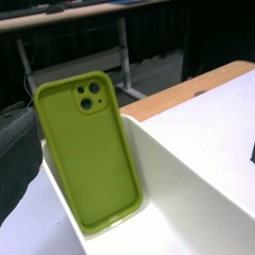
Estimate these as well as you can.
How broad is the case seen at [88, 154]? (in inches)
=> 2.9 inches
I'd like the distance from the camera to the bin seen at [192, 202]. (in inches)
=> 7.3 inches
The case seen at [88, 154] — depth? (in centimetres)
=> 23.1 centimetres
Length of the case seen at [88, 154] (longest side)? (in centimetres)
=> 15.4 centimetres
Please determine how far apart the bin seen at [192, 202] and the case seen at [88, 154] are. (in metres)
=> 0.108 metres
